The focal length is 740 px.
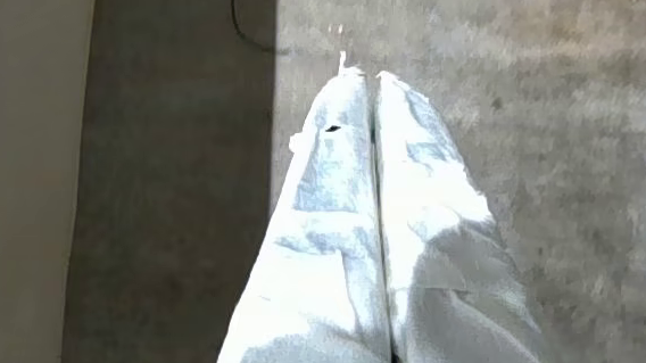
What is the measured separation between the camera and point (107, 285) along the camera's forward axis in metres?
0.636

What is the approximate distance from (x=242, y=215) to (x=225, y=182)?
3.3 cm

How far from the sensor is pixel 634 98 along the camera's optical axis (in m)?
0.676

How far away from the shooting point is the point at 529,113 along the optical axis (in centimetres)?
67.0

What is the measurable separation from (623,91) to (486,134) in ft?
0.440

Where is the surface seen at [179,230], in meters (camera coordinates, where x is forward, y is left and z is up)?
(0.643, 0.126, -0.042)

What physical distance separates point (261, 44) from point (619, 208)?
13.89 inches

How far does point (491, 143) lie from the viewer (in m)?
0.666

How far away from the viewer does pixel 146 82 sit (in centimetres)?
65.2

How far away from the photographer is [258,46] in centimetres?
66.2

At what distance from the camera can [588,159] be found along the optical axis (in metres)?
0.669

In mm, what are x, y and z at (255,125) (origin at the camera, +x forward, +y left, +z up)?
(655, 61, 50)

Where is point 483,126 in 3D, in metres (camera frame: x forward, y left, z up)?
(0.667, -0.144, 0.049)

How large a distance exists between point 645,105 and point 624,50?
0.175 ft

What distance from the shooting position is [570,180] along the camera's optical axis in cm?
66.7

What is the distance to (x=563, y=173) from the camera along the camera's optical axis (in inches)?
26.27

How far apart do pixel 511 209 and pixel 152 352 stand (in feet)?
1.100
